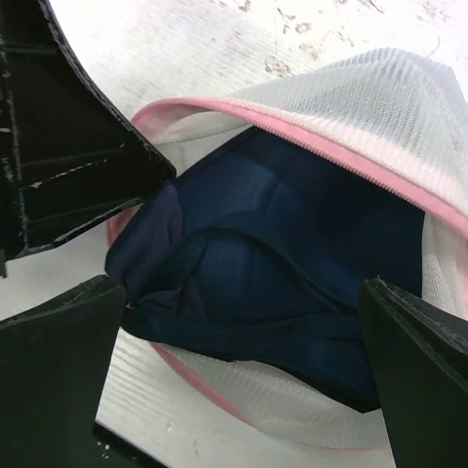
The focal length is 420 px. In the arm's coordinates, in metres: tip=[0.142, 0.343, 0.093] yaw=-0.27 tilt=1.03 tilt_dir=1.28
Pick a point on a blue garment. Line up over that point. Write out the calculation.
Blue garment: pixel (249, 249)
Where the gripper would land: (238, 287)
Offset right in the image ≈ 0.005 m
Offset up in the image ≈ 0.016 m
Image right, in the arm's axes = (cos(yaw), sin(yaw)) = (cos(-0.27), sin(-0.27)) = (0.964, -0.267)
Image up, in the arm's axes = (-sin(yaw), cos(yaw)) = (0.267, 0.964)
Move = offset right · image right + offset up · image up = 0.005 · (0.964, -0.267) + 0.016 · (0.267, 0.964) = (0.009, 0.014) m
Target = tip + move = (0.142, 0.343) + (0.009, 0.014) = (0.151, 0.357) m
Distance to move = √(0.009² + 0.014²) = 0.017 m
Already lined up (within 0.02 m)? 0.017 < 0.02, so yes
